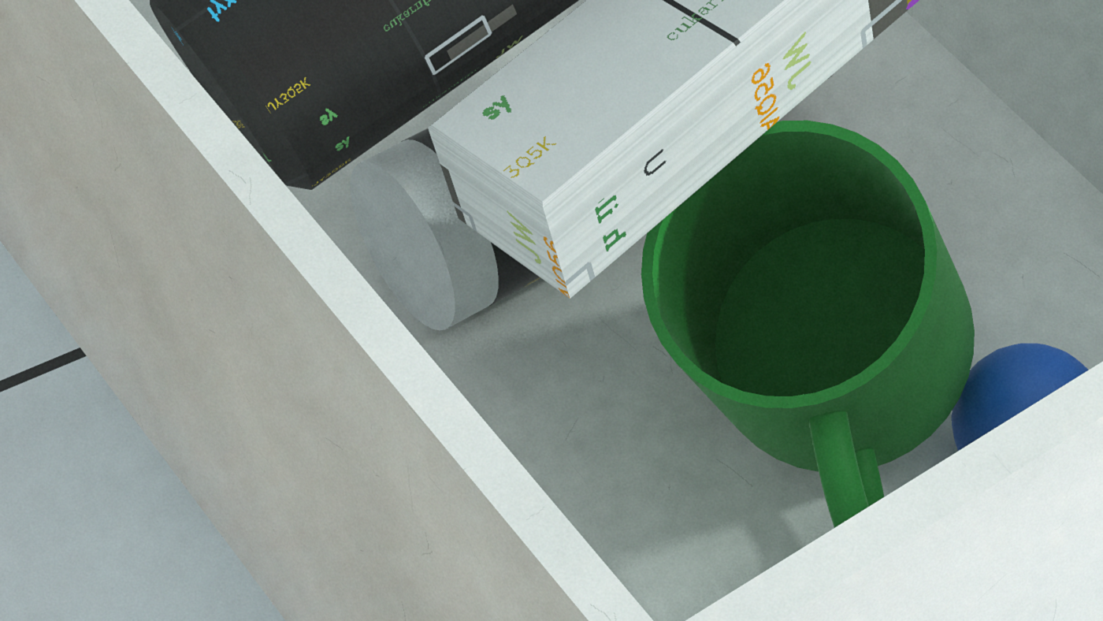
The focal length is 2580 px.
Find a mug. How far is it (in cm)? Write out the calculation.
Location: (815, 305)
Edges: (717, 406), (934, 221)
Span in the image = √((934 - 717)² + (406 - 221)²) = 285 px
Physical span ≈ 7.3 cm
Distance = focal length · physical span / span in the image = 2580 · 7.3 / 285 = 66.1 cm
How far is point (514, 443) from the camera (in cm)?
73.4
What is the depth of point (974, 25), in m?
0.82
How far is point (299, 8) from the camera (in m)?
0.63
